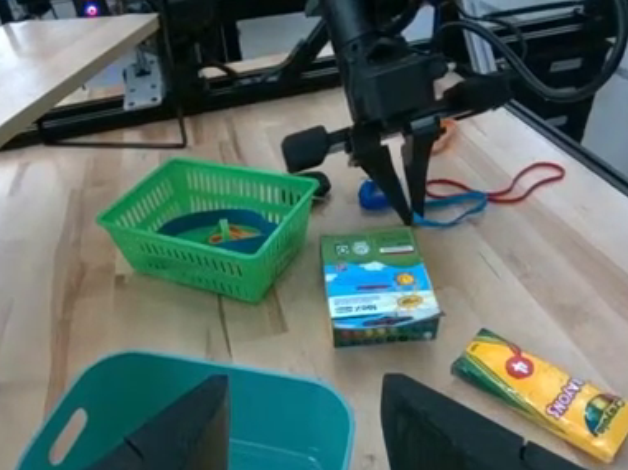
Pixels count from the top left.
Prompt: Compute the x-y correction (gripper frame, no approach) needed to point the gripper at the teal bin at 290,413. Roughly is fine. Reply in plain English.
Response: Go 6 millimetres right and 100 millimetres down.

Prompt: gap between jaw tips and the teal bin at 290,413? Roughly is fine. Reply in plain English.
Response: 183 millimetres from the fingertips.

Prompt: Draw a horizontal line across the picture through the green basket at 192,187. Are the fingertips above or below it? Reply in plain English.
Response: In the picture, the fingertips are below the green basket at 192,187.

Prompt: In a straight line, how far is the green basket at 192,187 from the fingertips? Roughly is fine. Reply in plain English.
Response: The gap is 412 millimetres.

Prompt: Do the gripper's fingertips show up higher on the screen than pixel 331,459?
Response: Yes.

